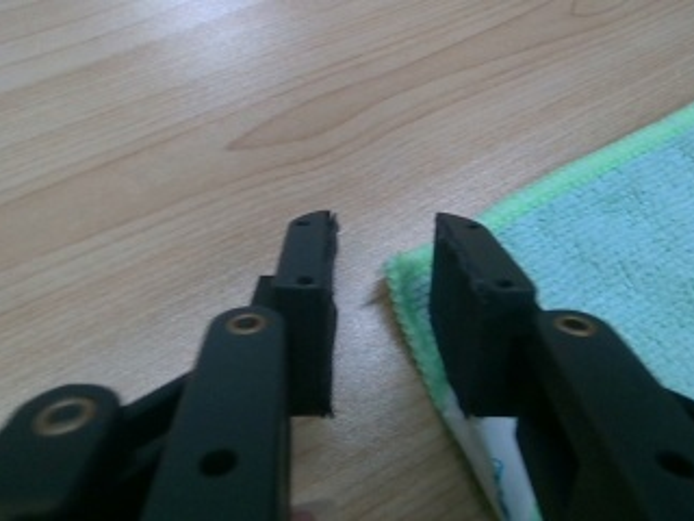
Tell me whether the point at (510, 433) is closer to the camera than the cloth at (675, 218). Yep.
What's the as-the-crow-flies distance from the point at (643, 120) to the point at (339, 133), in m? roughly 0.093 m
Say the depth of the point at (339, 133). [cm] Approximately 13.2 cm.
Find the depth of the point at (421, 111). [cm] That's 13.7 cm.
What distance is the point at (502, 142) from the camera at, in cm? Looks like 13.5 cm.
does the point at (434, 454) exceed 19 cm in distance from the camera Nope.
